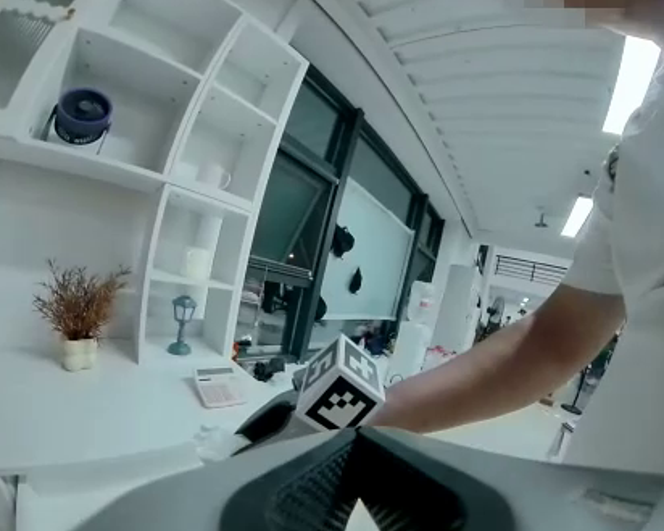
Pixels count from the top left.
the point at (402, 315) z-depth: 3120 millimetres
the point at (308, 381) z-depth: 230 millimetres
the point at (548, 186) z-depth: 2367 millimetres
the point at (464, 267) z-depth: 3544 millimetres
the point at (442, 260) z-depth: 3797 millimetres
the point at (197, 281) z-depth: 694 millimetres
